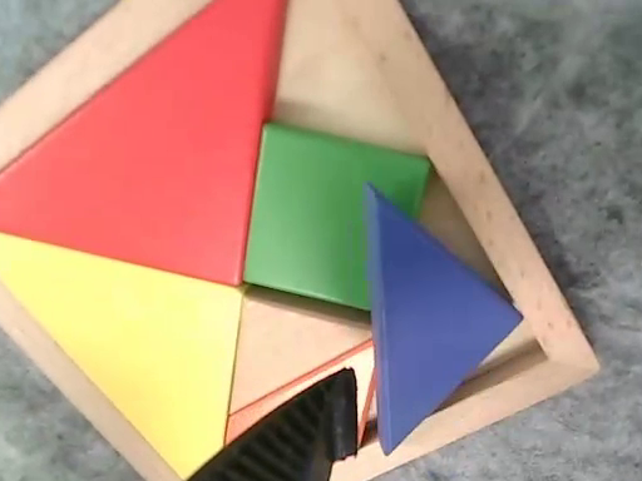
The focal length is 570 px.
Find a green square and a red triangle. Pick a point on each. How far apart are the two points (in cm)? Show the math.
Green square: pixel (324, 207), depth ~ 12.9 cm
Red triangle: pixel (156, 150), depth ~ 12.8 cm
Offset in the image plane ~ 3.9 cm
Depth offset = 12.9 - 12.8 = 0.1 cm
Total distance = sqrt(offset in the image plane**2 + depth offset**2) = sqrt(3.9**2 + 0.1**2) = 3.9 cm
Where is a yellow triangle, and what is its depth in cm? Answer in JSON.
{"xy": [131, 352], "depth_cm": 15.2}
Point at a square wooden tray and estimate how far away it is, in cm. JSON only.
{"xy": [493, 239], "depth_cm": 12.8}
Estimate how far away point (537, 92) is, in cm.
12.1
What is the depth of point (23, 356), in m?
0.168
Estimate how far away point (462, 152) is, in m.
0.120
